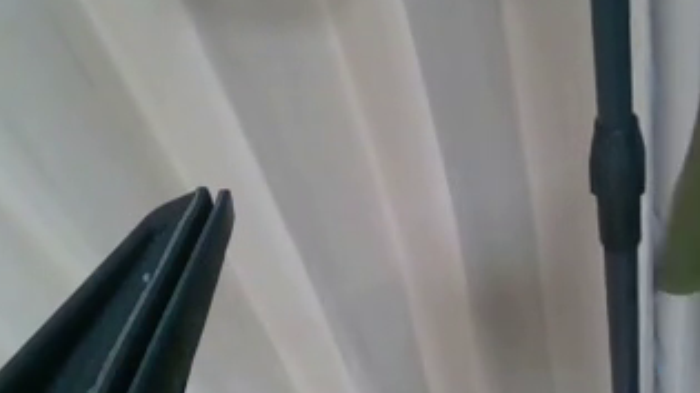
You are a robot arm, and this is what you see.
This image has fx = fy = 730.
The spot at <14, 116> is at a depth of 71 cm.
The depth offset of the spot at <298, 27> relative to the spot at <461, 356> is -28 cm.
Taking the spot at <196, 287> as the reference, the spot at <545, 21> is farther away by 53 cm.
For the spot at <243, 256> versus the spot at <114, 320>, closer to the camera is the spot at <114, 320>.
